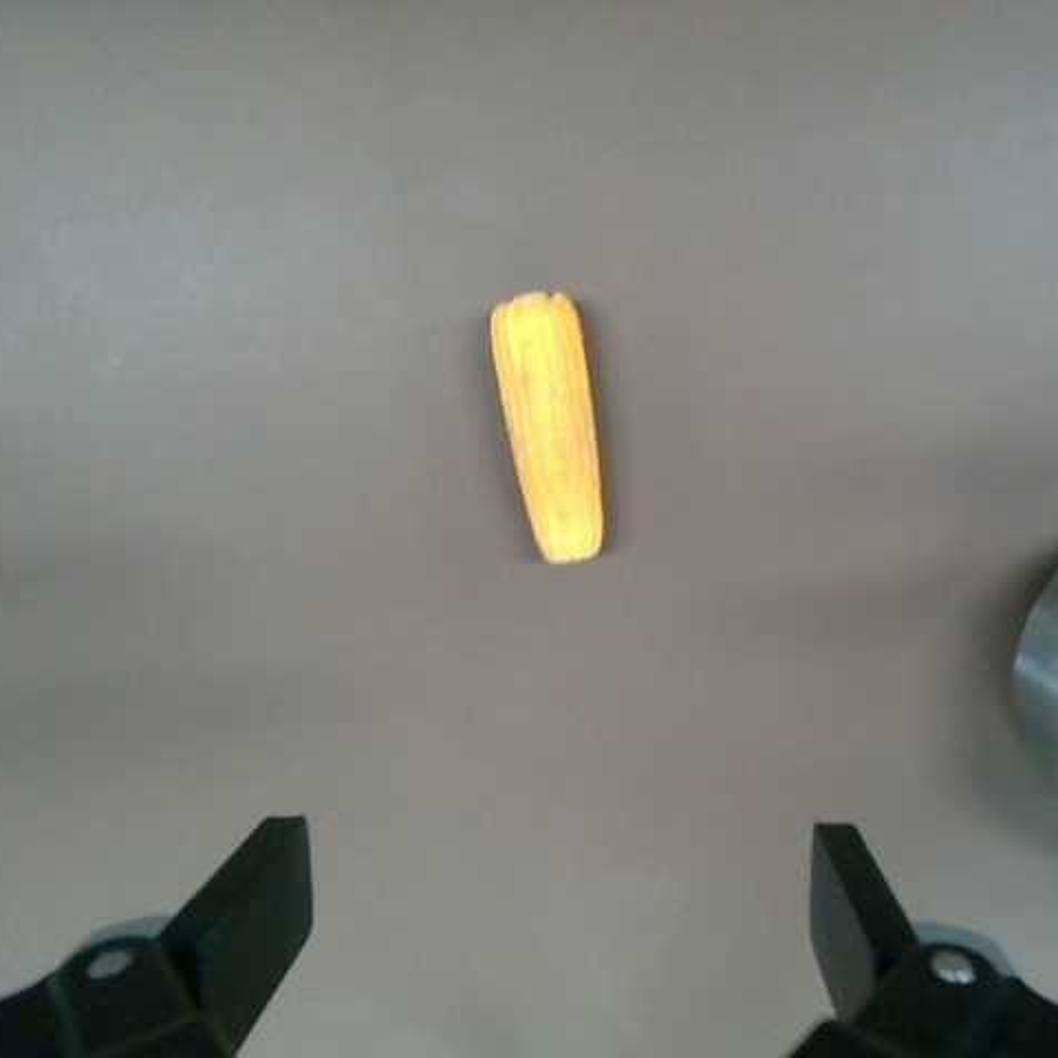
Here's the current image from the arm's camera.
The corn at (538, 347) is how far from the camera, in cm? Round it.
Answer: 47
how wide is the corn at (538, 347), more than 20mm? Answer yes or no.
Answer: yes
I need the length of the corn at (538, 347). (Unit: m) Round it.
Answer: 0.16
